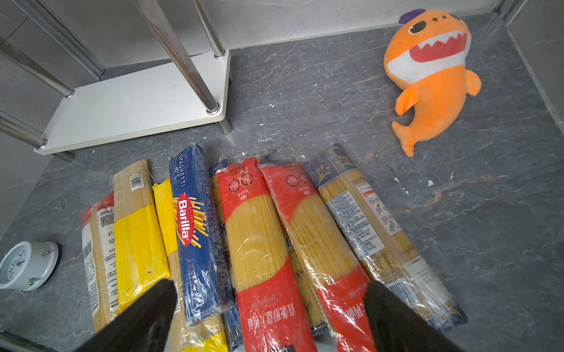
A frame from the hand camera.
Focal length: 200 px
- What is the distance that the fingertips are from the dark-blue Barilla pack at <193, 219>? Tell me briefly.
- Approximately 24.1 centimeters.
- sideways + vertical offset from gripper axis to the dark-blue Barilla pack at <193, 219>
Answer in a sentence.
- Move the gripper 11.5 centimeters to the left and 10.6 centimeters down.
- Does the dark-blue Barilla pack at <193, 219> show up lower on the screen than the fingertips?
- No.
